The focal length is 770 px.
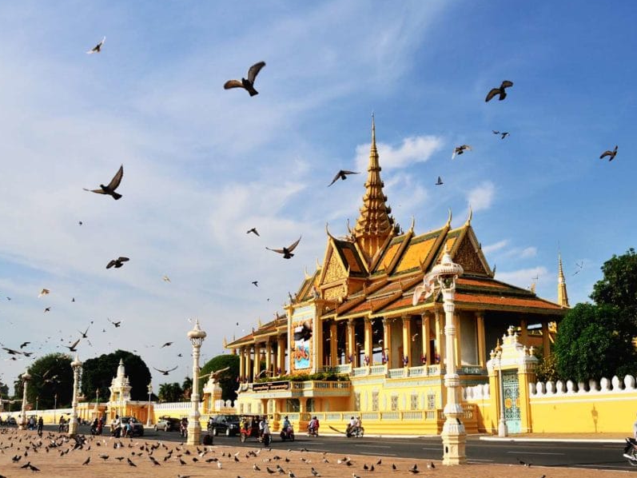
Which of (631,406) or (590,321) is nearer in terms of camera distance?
(631,406)

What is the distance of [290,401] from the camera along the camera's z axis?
167 feet

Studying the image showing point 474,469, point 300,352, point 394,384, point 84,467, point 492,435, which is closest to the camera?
point 474,469

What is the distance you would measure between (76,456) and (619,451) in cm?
1568

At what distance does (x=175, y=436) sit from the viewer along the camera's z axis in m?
44.4

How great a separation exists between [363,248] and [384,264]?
14.1ft

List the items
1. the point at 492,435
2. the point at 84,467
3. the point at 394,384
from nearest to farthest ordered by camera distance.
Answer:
1. the point at 84,467
2. the point at 492,435
3. the point at 394,384

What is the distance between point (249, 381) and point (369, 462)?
53587mm

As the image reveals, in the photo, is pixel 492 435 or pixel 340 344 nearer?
pixel 492 435

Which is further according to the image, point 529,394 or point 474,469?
point 529,394

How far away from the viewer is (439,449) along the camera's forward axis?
2492 cm

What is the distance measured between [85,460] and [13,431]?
4301 cm

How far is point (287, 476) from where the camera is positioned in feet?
50.8

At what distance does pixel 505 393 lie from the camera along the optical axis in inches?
1283

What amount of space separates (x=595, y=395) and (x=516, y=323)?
20.1m

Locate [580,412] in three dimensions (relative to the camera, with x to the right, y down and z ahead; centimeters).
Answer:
(992, 655, 2918)

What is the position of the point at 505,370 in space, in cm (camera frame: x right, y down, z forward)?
(787, 553, 3248)

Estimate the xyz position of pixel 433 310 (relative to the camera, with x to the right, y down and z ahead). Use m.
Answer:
(6.72, 4.18, 45.11)

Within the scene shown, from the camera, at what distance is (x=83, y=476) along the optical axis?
16249mm

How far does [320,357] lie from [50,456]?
30.4 meters

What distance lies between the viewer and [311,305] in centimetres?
5424

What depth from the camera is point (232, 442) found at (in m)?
34.3

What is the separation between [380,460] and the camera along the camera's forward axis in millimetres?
17395
